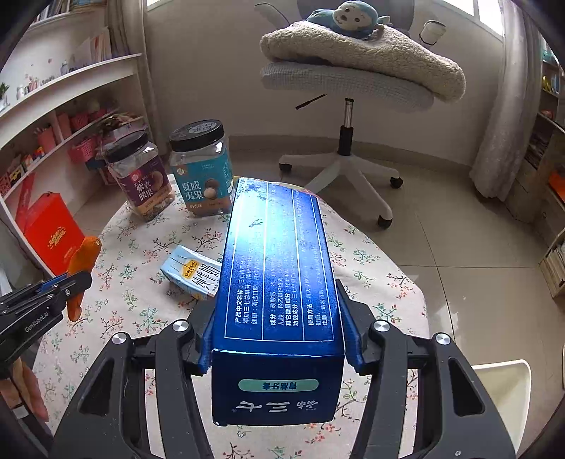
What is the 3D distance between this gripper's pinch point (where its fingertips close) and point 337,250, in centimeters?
23.8

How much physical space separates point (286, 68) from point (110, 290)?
2.000 feet

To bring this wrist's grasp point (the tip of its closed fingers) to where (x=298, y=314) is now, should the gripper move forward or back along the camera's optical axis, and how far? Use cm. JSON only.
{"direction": "back", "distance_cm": 3.6}

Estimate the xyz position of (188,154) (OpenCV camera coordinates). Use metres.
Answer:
(-0.145, -0.118, 0.299)

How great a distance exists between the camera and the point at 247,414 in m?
0.072

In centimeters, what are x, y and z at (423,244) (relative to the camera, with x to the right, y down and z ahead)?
(51.5, 4.8, 67.3)

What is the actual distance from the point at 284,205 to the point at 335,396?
11.6 cm

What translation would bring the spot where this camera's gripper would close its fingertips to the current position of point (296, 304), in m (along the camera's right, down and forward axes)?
(0.005, -0.003, -0.033)

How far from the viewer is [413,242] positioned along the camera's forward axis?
2.239ft

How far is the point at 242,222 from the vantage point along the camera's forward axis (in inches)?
4.89

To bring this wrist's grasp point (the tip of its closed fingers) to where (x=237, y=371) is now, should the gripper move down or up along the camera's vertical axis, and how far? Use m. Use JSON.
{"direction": "down", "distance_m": 0.020}

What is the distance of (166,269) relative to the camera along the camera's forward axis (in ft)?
0.884

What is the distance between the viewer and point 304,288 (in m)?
0.103

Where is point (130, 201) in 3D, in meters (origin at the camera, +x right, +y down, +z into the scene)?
(-0.305, -0.059, 0.355)

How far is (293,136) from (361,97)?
29.51 inches

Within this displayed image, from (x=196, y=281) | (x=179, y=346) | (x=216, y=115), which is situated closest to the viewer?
(x=179, y=346)

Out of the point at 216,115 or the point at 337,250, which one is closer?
the point at 337,250

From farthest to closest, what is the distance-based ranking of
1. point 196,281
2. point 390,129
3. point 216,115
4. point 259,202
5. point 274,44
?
point 216,115
point 390,129
point 274,44
point 196,281
point 259,202

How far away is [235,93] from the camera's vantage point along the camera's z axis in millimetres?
995

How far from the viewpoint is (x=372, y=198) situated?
2.348 ft

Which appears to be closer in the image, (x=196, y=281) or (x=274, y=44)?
(x=196, y=281)

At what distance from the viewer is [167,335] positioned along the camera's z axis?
6.8 centimetres

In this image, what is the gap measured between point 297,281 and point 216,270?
0.187m

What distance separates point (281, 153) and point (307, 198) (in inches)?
43.08

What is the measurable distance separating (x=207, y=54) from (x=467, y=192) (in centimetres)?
164.9

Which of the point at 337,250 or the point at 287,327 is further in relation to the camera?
the point at 337,250

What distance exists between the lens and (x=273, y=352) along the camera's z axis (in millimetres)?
78
